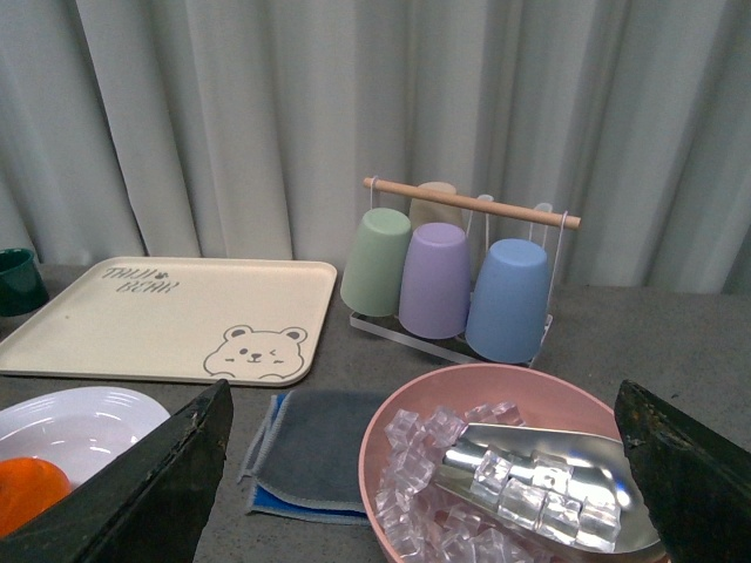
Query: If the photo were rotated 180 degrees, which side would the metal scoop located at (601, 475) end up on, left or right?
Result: left
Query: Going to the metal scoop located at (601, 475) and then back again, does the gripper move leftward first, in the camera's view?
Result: no
